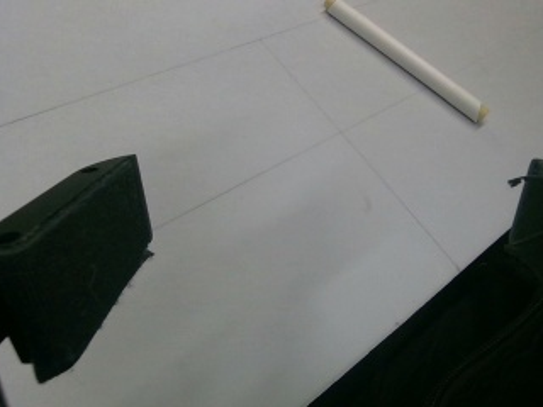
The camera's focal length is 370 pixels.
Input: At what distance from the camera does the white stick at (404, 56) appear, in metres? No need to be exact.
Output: Somewhere near 0.26 m.
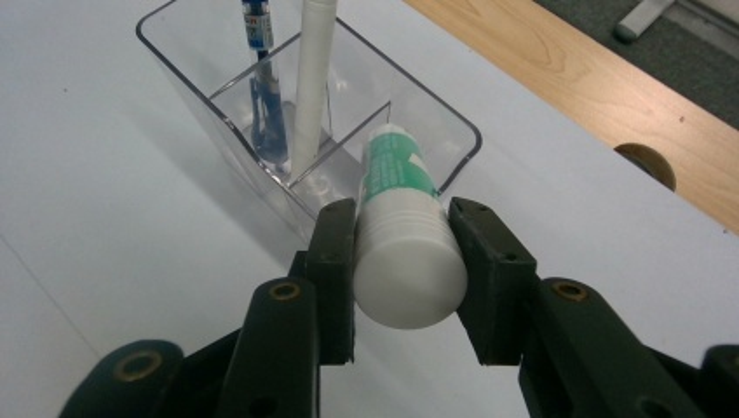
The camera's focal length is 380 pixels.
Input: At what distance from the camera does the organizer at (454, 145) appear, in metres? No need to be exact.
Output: Somewhere near 0.15 m.
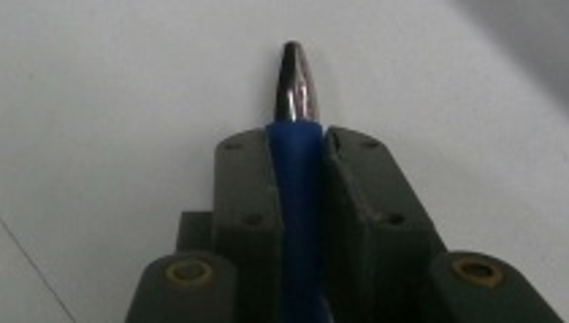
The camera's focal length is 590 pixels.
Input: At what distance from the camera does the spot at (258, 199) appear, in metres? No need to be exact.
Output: Somewhere near 0.08 m.
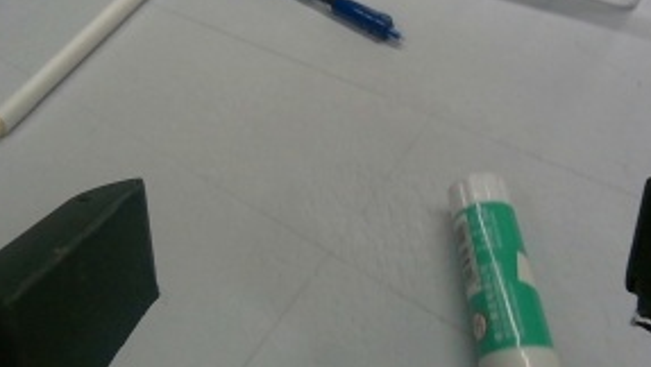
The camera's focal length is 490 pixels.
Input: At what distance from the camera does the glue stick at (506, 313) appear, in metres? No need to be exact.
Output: Somewhere near 0.17 m.
